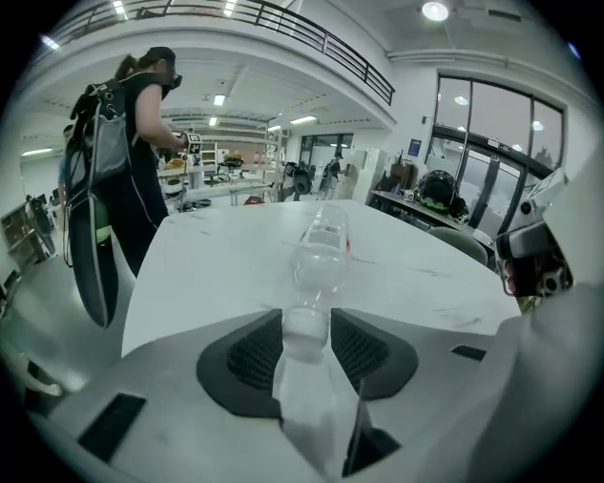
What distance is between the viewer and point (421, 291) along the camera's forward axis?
0.171 metres

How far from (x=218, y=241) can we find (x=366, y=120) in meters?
4.988

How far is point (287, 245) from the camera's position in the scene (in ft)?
0.781

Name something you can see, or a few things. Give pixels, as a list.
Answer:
- person [129, 121]
- bottle [321, 253]

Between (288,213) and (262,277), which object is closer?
(262,277)

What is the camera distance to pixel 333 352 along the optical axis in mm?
103

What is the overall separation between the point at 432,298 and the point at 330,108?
4.560m

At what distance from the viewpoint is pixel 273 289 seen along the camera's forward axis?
156 mm

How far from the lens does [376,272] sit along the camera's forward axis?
203mm

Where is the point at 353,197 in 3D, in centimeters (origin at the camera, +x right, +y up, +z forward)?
(157.4, 136.1, 416.3)

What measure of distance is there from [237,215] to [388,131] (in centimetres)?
483.9

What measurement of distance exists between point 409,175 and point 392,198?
2861 mm

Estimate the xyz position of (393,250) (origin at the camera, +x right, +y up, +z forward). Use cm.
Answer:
(19.0, -1.9, 26.9)

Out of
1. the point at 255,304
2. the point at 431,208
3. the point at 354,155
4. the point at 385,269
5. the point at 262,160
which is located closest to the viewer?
the point at 255,304

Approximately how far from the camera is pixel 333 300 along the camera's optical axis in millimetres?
153

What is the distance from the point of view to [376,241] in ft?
0.966

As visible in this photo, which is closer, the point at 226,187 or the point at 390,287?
the point at 390,287

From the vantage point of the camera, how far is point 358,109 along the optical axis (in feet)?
8.237
